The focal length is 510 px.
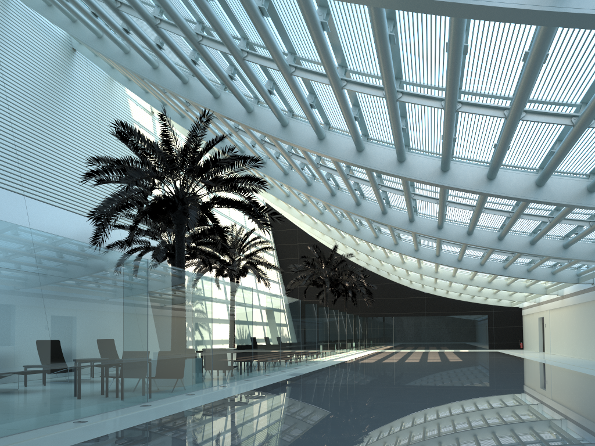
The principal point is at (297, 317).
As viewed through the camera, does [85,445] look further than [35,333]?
No

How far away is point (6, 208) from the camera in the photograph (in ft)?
49.3

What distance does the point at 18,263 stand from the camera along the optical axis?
644cm

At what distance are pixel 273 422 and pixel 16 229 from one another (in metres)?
4.25

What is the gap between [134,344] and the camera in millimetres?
8913

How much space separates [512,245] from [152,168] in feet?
36.5

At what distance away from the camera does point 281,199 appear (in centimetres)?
2454

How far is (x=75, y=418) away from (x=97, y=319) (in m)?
1.56

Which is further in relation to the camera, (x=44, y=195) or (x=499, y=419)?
(x=44, y=195)

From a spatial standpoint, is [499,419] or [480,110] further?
[480,110]

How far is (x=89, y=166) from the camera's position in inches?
777

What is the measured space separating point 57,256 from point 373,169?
694cm

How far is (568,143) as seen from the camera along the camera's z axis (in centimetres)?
806

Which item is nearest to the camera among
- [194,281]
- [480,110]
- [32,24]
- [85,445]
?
[85,445]

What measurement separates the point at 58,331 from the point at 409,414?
5340 millimetres

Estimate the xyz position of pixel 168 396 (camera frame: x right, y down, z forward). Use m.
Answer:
(-2.55, 1.58, 10.04)

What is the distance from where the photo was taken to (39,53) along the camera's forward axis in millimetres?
18400

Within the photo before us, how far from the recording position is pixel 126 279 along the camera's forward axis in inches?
343

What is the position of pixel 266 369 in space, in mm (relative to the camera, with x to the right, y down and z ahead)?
(-966, 1661, 16041)

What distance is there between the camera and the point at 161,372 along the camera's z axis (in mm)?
9794

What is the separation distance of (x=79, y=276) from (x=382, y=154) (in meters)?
6.95

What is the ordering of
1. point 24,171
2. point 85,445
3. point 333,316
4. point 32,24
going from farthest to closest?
point 333,316, point 32,24, point 24,171, point 85,445

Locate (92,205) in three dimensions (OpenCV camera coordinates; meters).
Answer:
(-7.81, -4.27, 19.33)
